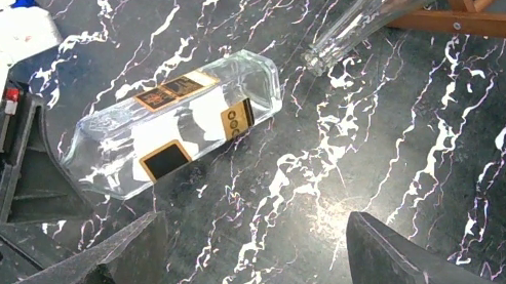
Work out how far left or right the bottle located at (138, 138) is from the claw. Left: 99 millimetres
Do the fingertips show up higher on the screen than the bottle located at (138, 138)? No
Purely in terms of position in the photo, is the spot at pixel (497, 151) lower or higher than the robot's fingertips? Higher
